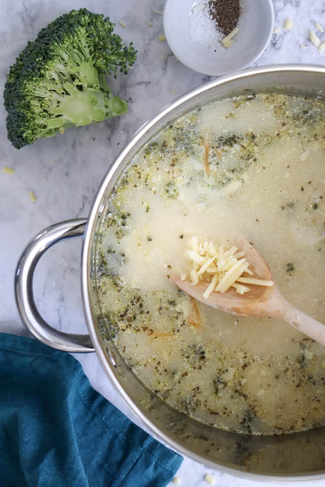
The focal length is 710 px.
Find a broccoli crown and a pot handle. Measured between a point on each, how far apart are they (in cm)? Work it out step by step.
Broccoli crown: at (65, 77), depth ≈ 50.5 cm
Pot handle: at (27, 288), depth ≈ 46.6 cm
Offset in the image plane ≈ 14.9 cm
Depth offset = 50.5 - 46.6 = 3.9 cm
Distance = sqrt(offset in the image plane^2 + depth offset^2) = sqrt(14.9^2 + 3.9^2) = 15.4 cm
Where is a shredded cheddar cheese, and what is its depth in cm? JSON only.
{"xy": [220, 268], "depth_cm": 49.2}
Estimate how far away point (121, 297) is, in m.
0.519
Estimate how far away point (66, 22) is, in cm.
50.0
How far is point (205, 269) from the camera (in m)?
0.498
